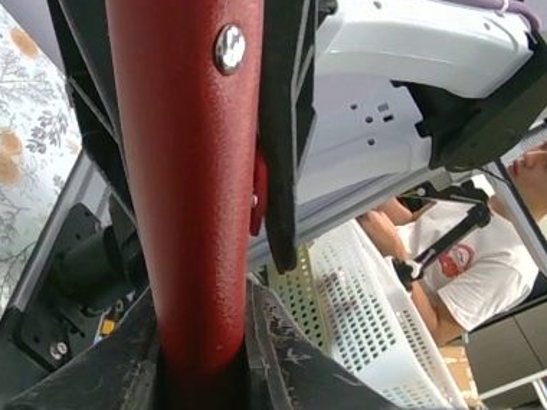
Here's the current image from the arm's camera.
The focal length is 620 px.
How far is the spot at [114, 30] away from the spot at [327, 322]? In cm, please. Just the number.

79.4

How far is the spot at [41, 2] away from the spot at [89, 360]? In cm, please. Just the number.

73.2

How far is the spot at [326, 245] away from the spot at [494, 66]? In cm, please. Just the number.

56.7

